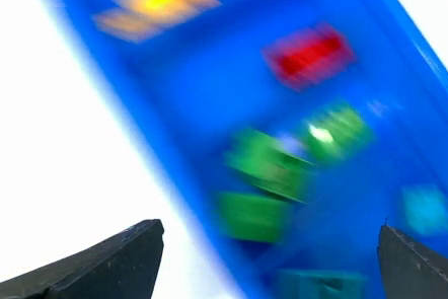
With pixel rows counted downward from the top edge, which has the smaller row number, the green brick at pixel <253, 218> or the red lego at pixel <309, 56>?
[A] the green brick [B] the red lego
B
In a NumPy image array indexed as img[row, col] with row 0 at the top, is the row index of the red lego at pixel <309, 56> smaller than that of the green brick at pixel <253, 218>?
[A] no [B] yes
B
